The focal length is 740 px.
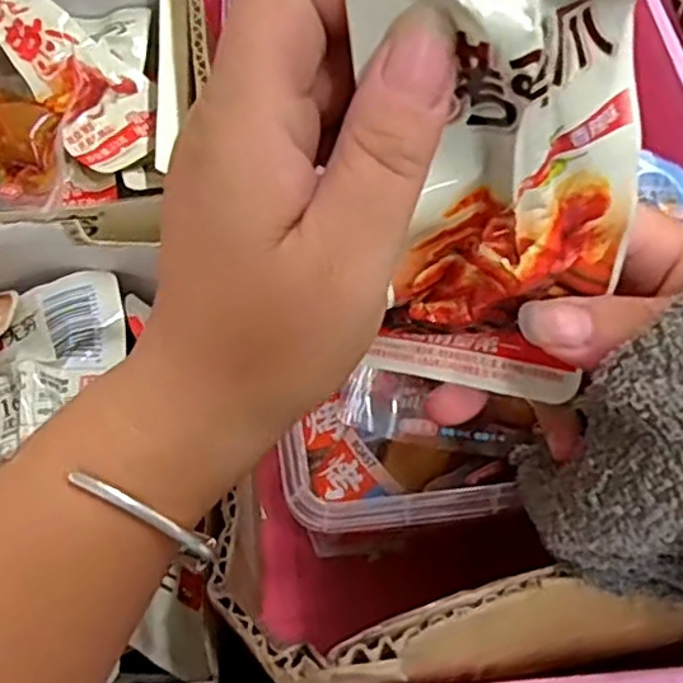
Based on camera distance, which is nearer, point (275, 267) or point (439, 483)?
point (275, 267)

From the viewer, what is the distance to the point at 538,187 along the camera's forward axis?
0.572 feet

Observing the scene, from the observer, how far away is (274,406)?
0.170 metres

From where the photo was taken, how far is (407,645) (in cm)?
21.8

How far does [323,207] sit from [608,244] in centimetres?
8.4

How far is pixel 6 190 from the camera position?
12.36 inches

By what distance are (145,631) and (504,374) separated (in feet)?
0.508

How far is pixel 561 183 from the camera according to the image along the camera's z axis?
17.9 centimetres

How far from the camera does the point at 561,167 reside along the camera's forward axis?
6.92 inches

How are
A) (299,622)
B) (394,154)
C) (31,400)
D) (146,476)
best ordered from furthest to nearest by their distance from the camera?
(299,622), (31,400), (146,476), (394,154)

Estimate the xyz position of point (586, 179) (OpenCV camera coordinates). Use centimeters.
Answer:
(5.8, -3.8, 17.7)

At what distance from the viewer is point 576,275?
0.199m

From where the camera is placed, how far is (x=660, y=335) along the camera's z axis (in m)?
0.178

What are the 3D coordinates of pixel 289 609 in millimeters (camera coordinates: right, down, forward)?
(-27, 136, 380)

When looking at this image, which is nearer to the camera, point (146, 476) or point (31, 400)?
point (146, 476)

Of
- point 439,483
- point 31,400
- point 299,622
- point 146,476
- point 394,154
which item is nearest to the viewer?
point 394,154

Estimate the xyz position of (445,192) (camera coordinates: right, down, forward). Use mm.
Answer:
(24, -35, 175)

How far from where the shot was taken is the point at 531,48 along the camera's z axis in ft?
0.472

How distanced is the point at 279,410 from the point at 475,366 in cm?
7.8

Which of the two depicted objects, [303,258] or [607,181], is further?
[607,181]

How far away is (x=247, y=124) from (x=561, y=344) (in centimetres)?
10.0

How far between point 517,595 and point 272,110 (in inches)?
6.43

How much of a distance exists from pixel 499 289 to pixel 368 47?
0.231 feet
